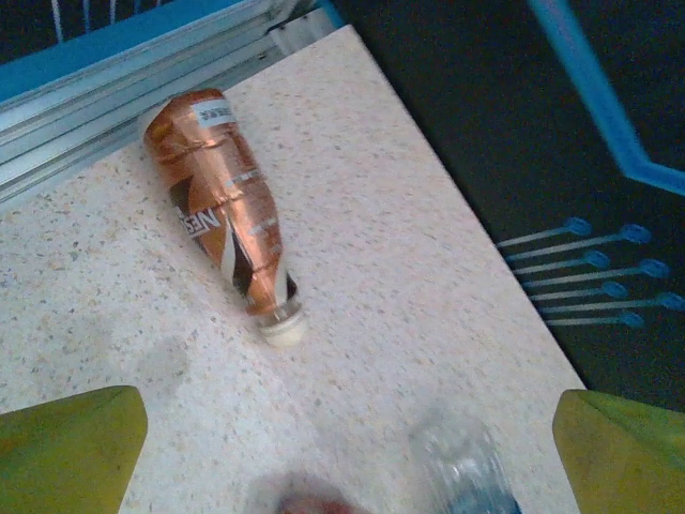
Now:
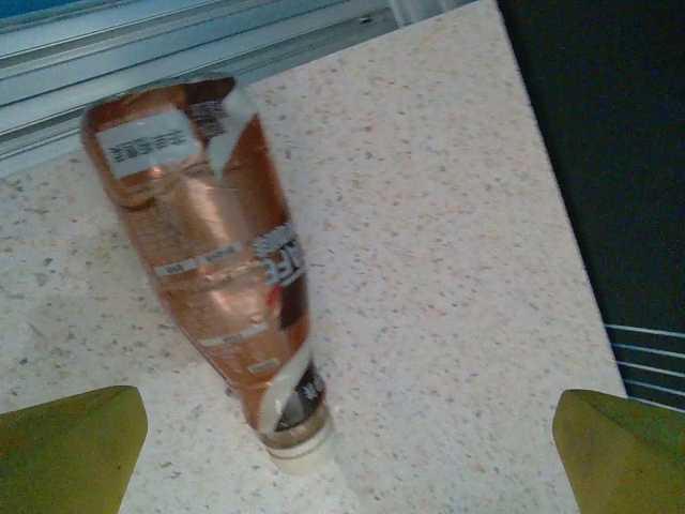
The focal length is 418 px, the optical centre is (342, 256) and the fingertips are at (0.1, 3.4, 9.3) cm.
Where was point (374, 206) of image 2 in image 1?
[292, 180]
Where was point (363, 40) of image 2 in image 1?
[262, 70]
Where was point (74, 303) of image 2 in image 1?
[98, 269]
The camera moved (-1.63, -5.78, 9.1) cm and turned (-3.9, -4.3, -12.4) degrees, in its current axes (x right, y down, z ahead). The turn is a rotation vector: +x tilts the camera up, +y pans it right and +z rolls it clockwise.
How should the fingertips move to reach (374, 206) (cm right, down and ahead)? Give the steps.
Same point in image 1: (292, 180)
Lens distortion: small
Without the rotation = (292, 180) rotated by (3.9, 4.3, 12.4) degrees = (344, 145)
Parallax in y = 145 - 206 = -61 px
Pixels from centre = 145 - 256 = -111 px
Depth = (focal length * move down - pixels from centre * move ahead) / parallax = (418 * (-5.78) - (-111) * 9.1) / (-61) = (-2416.04 - (-1010.1)) / (-61) = -1405.94 / (-61) = 23.0 cm
Right of the camera = (x - centre x) * depth / focal length = (374 - 342) * 23.0 / 418 = 1.8 cm
Down from the camera = (y - centre y) * depth / focal length = (206 - 256) * 23.0 / 418 = -2.8 cm
From the fingertips = (right, down, depth) - fingertips = (1.8, -2.8, 23.0) - (0.1, 3.4, 9.3) = (1.7, -6.2, 13.7) cm
Between the fingers? no
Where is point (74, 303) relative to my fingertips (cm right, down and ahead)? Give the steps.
Same point in image 1: (98, 269)
Lens distortion: small
Without the rotation = (98, 269) rotated by (3.9, 4.3, 12.4) degrees = (143, 193)
Parallax in y = 193 - 303 = -110 px
Pixels from centre = 193 - 256 = -63 px
Depth = (focal length * move down - pixels from centre * move ahead) / parallax = (418 * (-5.78) - (-63) * 9.1) / (-110) = (-2416.04 - (-573.3)) / (-110) = -1842.74 / (-110) = 16.8 cm
Right of the camera = (x - centre x) * depth / focal length = (74 - 342) * 16.8 / 418 = -10.8 cm
Down from the camera = (y - centre y) * depth / focal length = (303 - 256) * 16.8 / 418 = 1.9 cm
From the fingertips = (right, down, depth) - fingertips = (-10.8, 1.9, 16.8) - (0.1, 3.4, 9.3) = (-10.9, -1.5, 7.5) cm
Between the fingers? no
